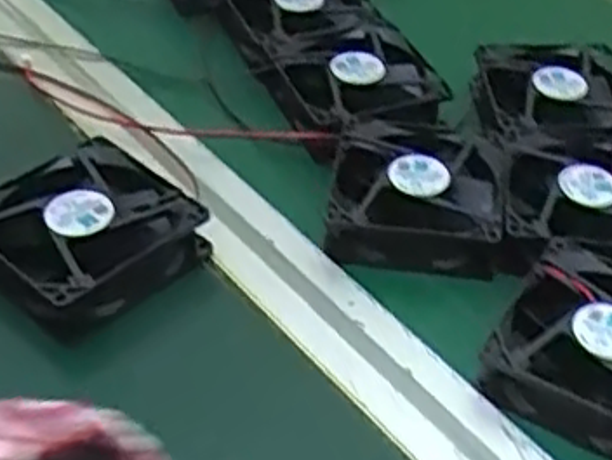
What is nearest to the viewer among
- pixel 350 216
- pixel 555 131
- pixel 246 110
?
pixel 350 216

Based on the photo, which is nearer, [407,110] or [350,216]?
[350,216]

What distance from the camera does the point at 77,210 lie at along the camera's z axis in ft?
1.392

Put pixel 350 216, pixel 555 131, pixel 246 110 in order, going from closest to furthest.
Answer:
pixel 350 216, pixel 555 131, pixel 246 110

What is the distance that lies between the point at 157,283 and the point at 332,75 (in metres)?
0.157

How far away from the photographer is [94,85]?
1.780 ft

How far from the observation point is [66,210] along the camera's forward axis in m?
0.424

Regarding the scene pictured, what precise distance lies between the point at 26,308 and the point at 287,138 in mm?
152

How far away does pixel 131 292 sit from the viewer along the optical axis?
1.394ft

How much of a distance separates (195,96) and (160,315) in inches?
6.64

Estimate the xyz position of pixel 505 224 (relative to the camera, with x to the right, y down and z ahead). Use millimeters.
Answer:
(89, -2, 426)

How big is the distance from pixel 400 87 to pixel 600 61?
117mm

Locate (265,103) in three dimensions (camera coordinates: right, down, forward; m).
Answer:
(-0.022, -0.070, 0.534)

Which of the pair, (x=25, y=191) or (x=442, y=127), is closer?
(x=25, y=191)

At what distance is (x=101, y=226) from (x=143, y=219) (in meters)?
0.018

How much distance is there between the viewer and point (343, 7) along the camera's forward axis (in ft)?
1.871

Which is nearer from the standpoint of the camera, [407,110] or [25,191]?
[25,191]

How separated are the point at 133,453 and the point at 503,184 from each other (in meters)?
0.267

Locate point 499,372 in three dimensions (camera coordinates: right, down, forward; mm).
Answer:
(77, 57, 379)

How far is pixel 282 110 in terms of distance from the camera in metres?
0.541

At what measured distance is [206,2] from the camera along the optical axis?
58.9 centimetres

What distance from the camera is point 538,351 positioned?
376mm

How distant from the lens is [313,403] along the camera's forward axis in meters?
0.514
